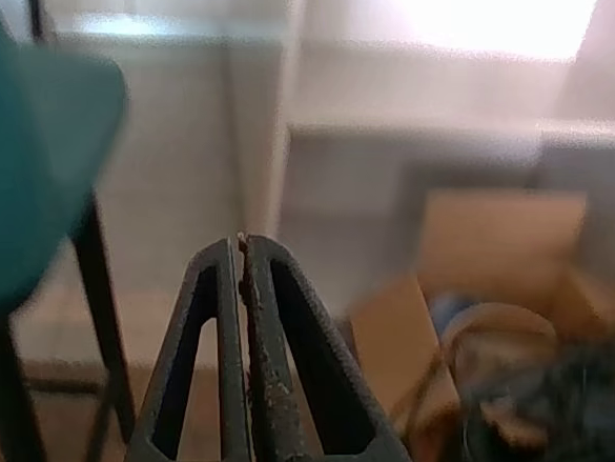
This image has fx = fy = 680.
1. Give the depth of point (183,145) relative to the camera. A rough figure will do.
About 6 ft
2. Okay, point (52,117) versus point (359,37): which one's closer to the camera?
Point (52,117)
3. Range to point (179,227)? A rough figure will do.
About 5 ft
4. depth of point (531,243)
A rough figure will do.
About 4 ft
